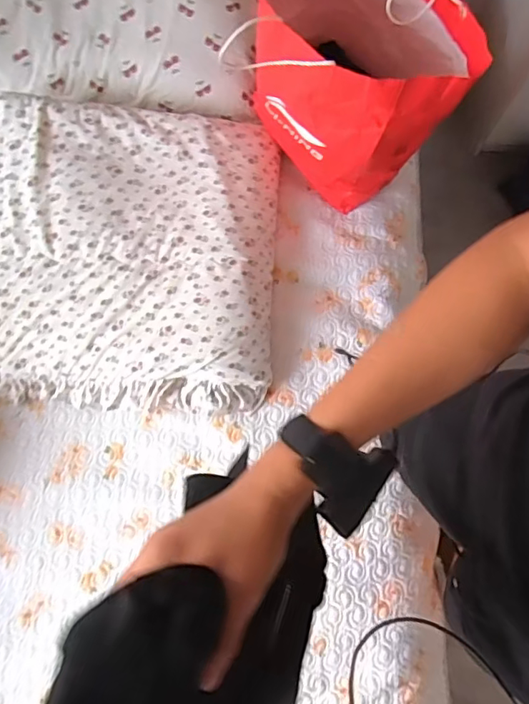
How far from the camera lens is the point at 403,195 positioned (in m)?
1.02

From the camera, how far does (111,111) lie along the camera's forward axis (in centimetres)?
93.3

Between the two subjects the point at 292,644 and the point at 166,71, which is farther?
the point at 166,71

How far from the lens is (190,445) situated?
3.167 feet

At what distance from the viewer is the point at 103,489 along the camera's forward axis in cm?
96.2

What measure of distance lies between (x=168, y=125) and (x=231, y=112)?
141 mm

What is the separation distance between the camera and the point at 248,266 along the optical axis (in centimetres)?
91.8

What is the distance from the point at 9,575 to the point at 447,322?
2.904 feet

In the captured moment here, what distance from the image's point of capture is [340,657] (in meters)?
0.90

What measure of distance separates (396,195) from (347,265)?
0.588 ft

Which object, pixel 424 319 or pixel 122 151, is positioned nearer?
pixel 424 319

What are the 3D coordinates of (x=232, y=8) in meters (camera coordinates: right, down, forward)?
(-0.060, -0.640, 0.943)

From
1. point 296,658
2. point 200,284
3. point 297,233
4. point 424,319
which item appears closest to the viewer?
point 424,319

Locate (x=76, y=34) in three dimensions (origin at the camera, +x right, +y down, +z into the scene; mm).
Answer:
(-358, -609, 992)

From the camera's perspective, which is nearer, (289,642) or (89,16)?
(289,642)

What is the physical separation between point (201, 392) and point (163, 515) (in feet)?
0.72

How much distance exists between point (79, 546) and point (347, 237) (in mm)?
710

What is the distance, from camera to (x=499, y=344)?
0.37 metres

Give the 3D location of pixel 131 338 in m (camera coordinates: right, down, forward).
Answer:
(-0.218, -0.026, 0.907)

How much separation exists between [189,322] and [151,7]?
1.972 feet

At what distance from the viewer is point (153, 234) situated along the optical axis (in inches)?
36.53

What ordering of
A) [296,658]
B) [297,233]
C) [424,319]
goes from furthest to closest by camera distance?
[297,233] > [296,658] > [424,319]

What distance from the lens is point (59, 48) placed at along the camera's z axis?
990 mm
